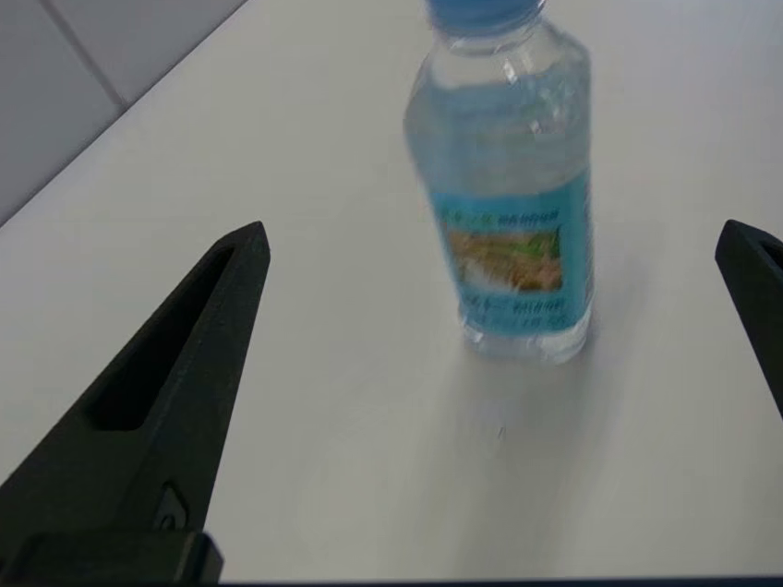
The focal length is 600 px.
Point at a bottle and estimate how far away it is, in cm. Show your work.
Location: (498, 113)
Edge pixels: (408, 146), (589, 144)
Apparent size = √((589 − 408)² + (146 − 144)²) = 181 px
Real size ≈ 6.1 cm
Depth = focal length × real size ÷ apparent size = 600 × 6.1 ÷ 181 = 20.2 cm
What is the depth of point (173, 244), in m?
0.369
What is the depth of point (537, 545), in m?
0.224
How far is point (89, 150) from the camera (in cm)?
45.5
